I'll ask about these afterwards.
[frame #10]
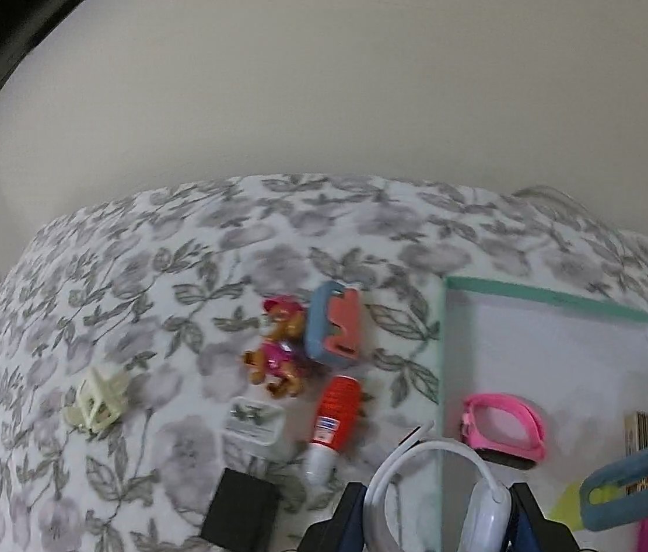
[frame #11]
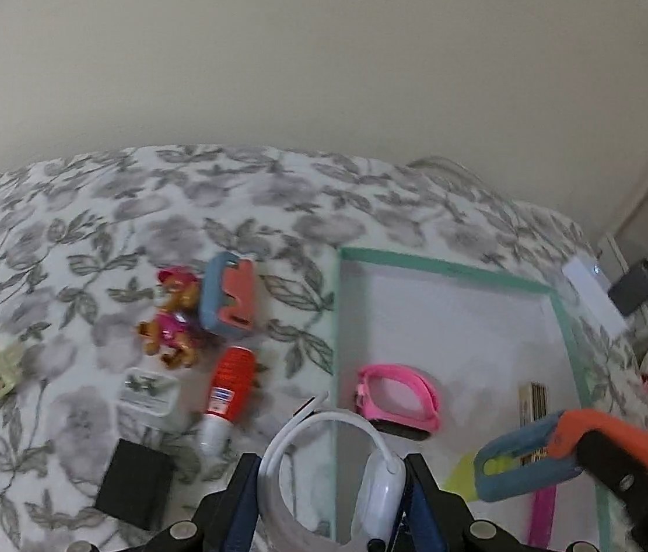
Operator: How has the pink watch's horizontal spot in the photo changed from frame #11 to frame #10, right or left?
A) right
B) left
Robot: A
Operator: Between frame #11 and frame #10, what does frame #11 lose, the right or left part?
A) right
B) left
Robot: B
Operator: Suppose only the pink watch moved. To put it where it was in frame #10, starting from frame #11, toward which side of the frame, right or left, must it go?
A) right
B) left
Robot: A
